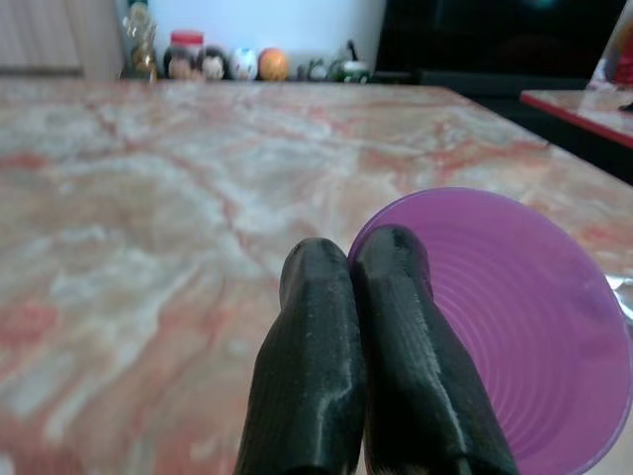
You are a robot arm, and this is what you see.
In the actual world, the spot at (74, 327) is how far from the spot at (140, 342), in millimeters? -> approx 51mm
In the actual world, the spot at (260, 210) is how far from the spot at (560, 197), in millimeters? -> approx 386mm
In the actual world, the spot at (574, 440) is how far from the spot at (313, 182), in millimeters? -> approx 414mm
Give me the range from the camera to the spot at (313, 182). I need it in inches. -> The spot at (313, 182) sits about 19.2in away.
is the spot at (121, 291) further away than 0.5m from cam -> No.
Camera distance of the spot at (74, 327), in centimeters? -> Somewhere near 27.9cm.
